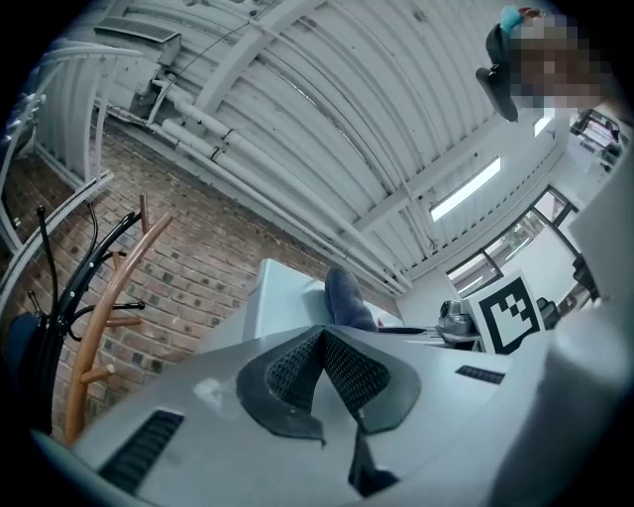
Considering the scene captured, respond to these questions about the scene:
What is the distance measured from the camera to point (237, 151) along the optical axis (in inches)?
34.11

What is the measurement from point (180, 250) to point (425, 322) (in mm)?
3344

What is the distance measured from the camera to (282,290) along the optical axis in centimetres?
16.1

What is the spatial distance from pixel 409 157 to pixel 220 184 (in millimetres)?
1800

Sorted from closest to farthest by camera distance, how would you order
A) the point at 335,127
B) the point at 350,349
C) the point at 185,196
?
the point at 350,349 → the point at 185,196 → the point at 335,127

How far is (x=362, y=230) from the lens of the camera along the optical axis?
5.562 ft

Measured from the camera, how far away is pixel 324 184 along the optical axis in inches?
57.09

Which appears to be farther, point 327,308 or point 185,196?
point 185,196

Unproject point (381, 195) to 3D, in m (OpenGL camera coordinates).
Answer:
(0.704, 0.670, -1.617)

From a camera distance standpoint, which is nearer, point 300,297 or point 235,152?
point 300,297

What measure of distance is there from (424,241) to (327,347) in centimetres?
274.8

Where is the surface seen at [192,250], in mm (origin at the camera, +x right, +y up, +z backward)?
(-658, 15, -631)

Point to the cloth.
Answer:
(347, 303)

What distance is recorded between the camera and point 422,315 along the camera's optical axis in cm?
236.6

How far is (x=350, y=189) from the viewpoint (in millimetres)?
1523

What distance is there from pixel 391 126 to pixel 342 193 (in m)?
0.83

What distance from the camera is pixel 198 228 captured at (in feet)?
2.35

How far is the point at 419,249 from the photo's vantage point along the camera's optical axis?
2441 millimetres
